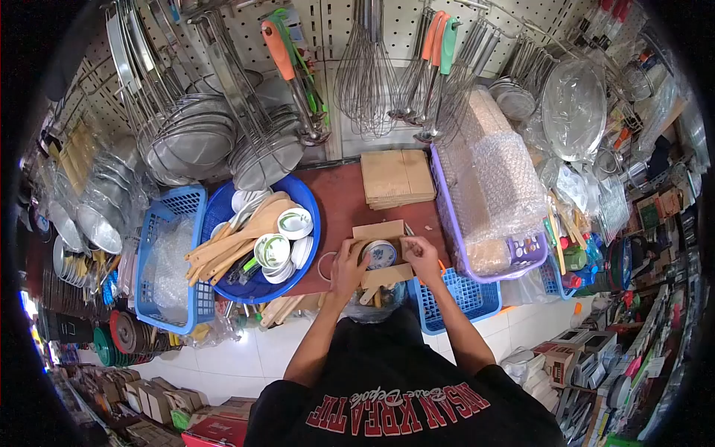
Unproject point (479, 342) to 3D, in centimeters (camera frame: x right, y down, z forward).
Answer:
(23.5, 24.6, 39.2)

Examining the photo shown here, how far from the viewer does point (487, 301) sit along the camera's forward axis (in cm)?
99.2

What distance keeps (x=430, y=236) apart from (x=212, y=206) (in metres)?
0.636

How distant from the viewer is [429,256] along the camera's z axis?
0.507 m

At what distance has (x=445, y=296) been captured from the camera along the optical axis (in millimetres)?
476

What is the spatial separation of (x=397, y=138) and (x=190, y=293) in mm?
799

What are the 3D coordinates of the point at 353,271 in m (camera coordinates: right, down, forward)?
(-0.030, 0.105, 0.511)

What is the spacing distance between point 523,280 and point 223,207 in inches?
50.45

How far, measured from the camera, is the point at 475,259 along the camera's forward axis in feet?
1.791

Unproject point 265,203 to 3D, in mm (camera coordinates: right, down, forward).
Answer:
(-255, -53, 535)

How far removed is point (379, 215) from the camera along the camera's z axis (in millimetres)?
694

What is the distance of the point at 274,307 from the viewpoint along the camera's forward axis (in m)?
0.868

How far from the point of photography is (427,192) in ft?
2.198

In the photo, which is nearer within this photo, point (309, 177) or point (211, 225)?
point (211, 225)

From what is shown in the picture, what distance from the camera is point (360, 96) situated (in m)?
0.477

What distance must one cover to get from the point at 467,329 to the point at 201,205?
71.2cm

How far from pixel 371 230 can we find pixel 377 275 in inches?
4.36

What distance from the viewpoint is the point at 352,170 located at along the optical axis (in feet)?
2.408

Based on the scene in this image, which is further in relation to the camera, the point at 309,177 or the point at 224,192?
the point at 309,177

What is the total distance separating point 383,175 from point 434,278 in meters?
0.331
